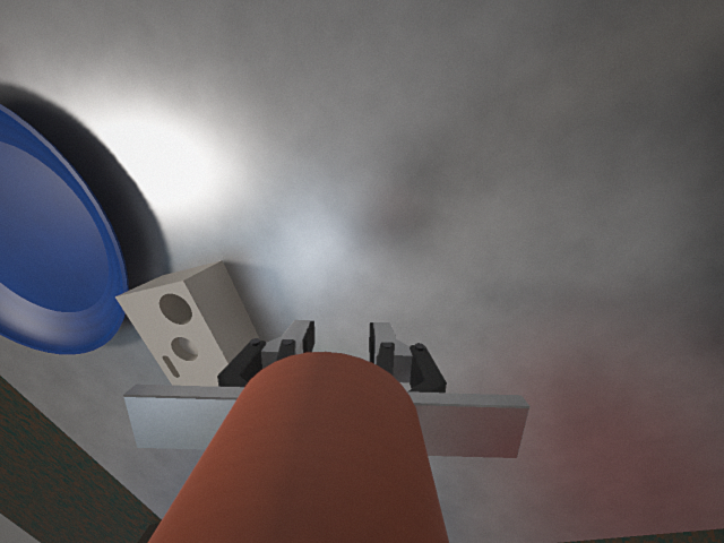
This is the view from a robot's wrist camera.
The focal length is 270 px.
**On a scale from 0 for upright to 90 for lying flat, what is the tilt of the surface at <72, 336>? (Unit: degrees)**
62°.

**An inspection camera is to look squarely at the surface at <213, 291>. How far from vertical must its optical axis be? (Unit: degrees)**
90°.

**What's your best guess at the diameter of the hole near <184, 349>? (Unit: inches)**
1.0 inches.

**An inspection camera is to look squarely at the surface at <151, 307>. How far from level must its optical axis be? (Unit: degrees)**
90°.

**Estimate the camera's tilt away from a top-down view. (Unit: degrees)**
23°.

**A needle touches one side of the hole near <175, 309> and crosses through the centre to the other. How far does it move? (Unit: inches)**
1.1 inches.

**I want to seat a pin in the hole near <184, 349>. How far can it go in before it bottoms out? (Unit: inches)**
0.3 inches.

